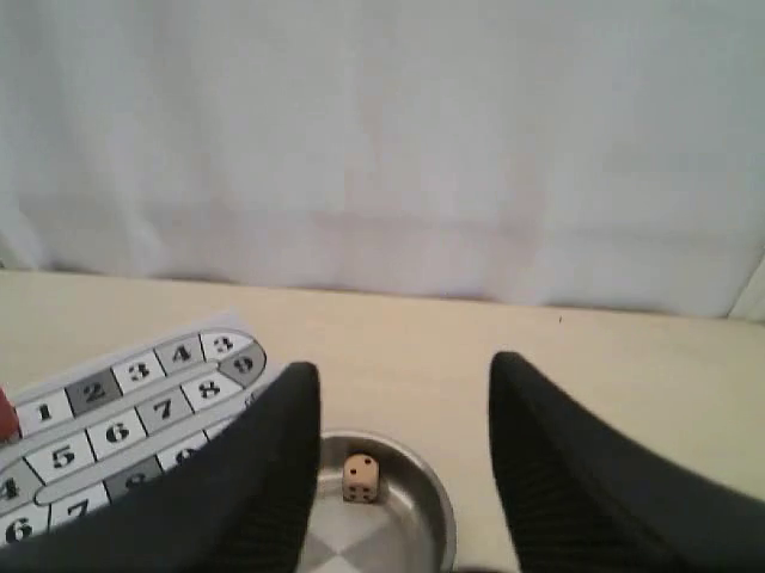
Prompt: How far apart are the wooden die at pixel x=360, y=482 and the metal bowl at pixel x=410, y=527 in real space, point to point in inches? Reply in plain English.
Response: That's roughly 2.1 in.

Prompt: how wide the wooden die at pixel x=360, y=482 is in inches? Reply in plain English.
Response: It's about 1.1 in across.

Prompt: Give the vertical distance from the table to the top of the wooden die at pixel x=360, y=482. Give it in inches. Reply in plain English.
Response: It reaches 1.2 in.

